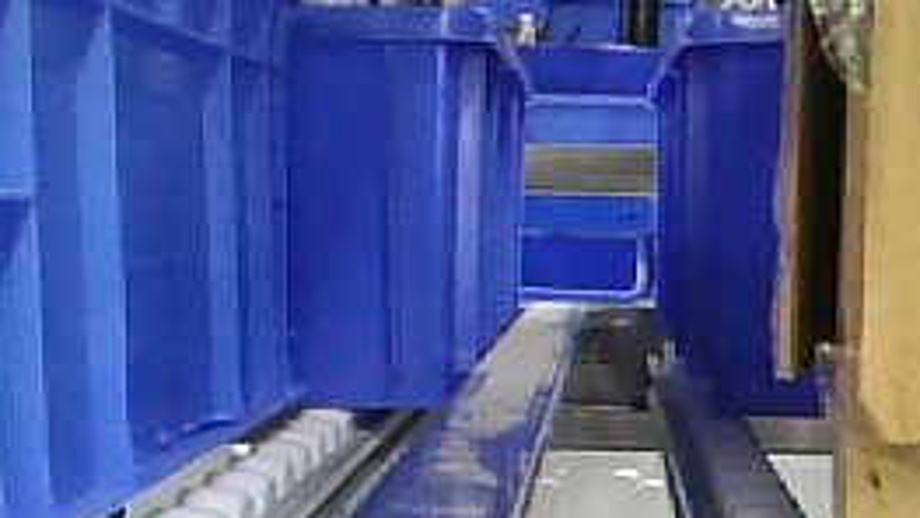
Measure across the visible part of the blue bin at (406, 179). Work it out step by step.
Real size ≈ 16.7 cm
Edge pixels: (403, 404), (409, 9)
Apparent size = sqrt((409 - 403)^2 + (404 - 9)^2) = 395 px
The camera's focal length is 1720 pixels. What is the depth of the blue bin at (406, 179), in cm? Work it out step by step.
Distance from the camera = focal length * real size / apparent size = 1720 * 16.7 / 395 = 72.7 cm
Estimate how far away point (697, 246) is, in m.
0.752
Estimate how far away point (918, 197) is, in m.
0.401
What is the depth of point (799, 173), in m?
0.419
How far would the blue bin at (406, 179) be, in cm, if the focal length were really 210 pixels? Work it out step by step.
Distance from the camera = focal length * real size / apparent size = 210 * 16.7 / 395 = 8.9 cm
